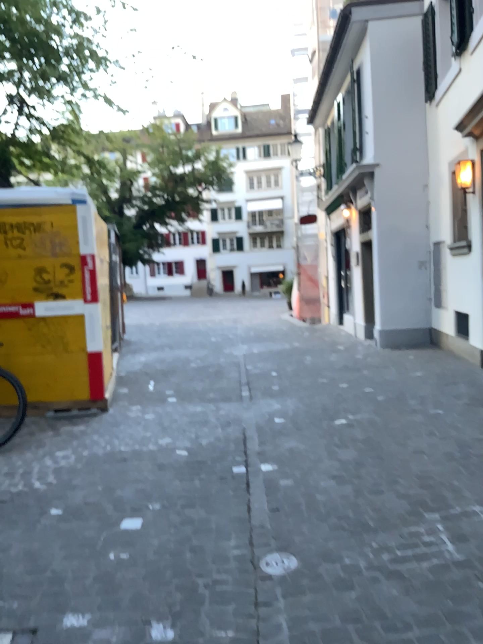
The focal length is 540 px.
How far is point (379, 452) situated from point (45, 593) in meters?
2.42

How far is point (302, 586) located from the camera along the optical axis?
7.62 feet

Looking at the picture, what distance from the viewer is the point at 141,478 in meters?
3.79

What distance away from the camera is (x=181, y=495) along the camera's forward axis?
3.44 m

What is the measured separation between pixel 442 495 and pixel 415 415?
5.77 feet

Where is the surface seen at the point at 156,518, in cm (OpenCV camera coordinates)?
(-48, 116, 310)

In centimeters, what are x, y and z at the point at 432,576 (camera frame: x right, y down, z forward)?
(81, 110, 229)

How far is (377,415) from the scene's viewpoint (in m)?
4.89

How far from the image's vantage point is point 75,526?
3035 mm

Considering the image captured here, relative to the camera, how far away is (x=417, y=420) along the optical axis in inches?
181

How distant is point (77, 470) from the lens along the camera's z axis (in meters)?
4.01

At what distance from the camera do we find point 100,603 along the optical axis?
89.1 inches

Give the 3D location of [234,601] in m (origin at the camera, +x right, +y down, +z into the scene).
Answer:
(-0.03, 1.19, 2.25)

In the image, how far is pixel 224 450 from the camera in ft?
14.2

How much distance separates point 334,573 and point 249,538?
56cm
